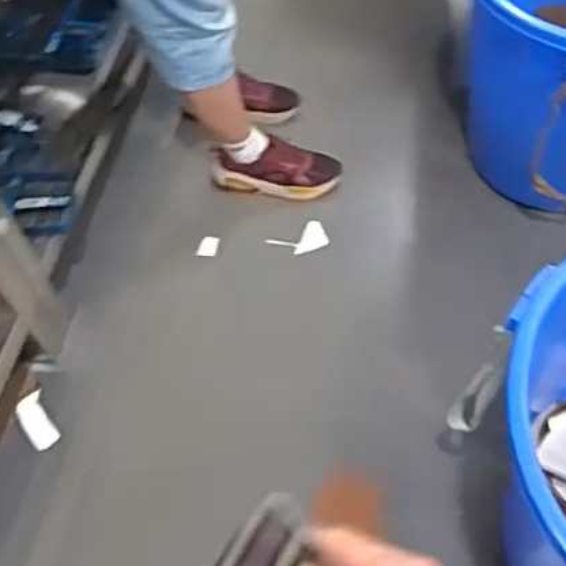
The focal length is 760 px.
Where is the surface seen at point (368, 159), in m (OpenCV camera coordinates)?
(0.199, -0.290, 1.766)

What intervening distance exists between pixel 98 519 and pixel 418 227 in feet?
2.704

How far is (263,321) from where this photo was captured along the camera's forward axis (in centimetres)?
171.8

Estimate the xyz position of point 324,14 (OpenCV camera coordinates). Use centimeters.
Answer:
(12.1, -81.1, 222.9)

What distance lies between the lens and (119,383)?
1660mm

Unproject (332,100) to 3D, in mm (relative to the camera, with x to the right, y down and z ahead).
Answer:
(126, -471, 1924)

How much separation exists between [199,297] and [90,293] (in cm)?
22.4

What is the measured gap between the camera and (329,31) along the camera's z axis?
2.138 meters

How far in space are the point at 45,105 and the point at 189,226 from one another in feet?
1.380

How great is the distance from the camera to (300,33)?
6.950 ft

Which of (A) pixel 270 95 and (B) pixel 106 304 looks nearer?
(B) pixel 106 304

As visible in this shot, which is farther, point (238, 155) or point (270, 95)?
point (270, 95)

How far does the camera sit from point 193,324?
171.7 cm

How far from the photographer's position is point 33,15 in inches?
79.38

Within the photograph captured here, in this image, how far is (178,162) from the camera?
6.227 feet

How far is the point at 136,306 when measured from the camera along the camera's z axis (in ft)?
5.598

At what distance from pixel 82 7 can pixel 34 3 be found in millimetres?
206

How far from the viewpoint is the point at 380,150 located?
177.4 cm

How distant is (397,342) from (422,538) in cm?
37.6

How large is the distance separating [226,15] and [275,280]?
0.584 m
